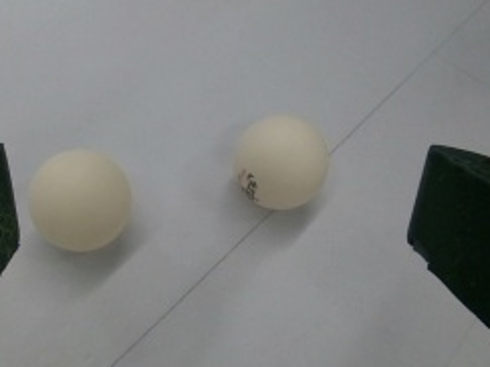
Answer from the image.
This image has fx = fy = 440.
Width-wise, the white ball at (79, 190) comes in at 36 millimetres.
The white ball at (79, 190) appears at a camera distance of 158 millimetres.
